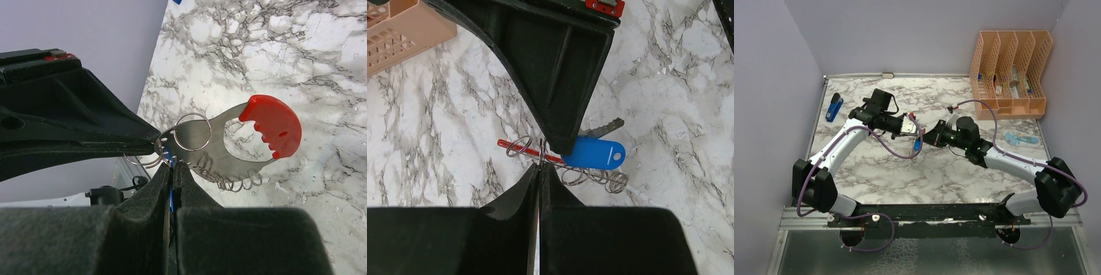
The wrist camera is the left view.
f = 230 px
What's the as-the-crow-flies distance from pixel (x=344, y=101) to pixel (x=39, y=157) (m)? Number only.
0.271

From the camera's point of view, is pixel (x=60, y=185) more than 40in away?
nope

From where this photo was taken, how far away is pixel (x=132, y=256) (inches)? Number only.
1.6

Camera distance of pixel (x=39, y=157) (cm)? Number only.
13.4

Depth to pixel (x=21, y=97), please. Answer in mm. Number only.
136

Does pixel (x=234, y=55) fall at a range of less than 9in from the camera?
nope

